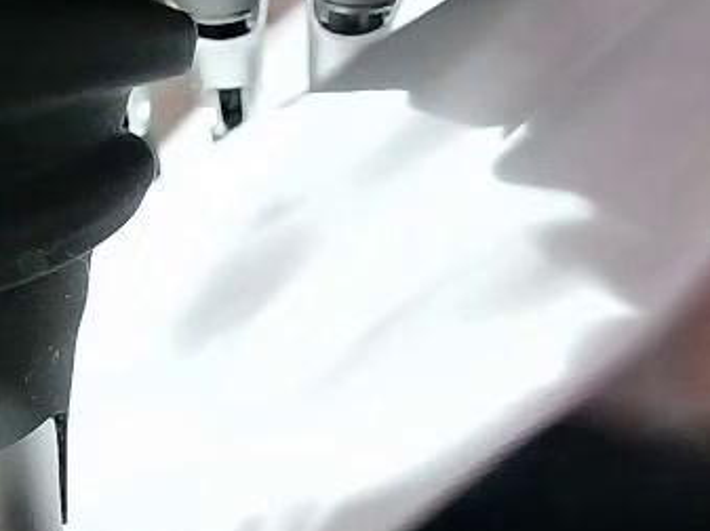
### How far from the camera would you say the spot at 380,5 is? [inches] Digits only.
4.3

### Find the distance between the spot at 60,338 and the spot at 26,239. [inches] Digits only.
0.6

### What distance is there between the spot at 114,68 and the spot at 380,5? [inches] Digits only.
2.3

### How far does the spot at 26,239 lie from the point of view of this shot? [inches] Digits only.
2.1

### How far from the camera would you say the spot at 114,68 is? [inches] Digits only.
2.4

